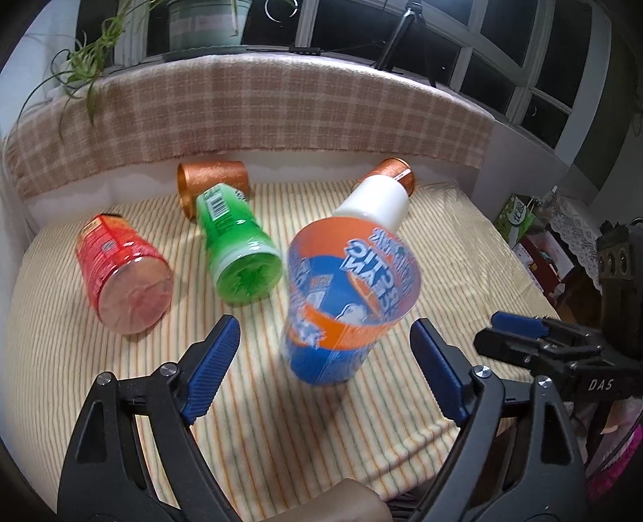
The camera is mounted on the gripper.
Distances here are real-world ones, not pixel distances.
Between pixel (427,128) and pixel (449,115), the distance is 5.5 cm.
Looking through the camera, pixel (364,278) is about 10.9 cm away.
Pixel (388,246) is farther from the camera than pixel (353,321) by 2.8 cm.
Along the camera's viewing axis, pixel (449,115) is 35.6 cm out.
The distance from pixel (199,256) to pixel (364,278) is 21.6 cm.
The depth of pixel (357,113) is 32.2 cm.
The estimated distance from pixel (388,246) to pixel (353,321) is 4.7 cm.
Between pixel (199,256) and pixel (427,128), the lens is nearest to pixel (199,256).
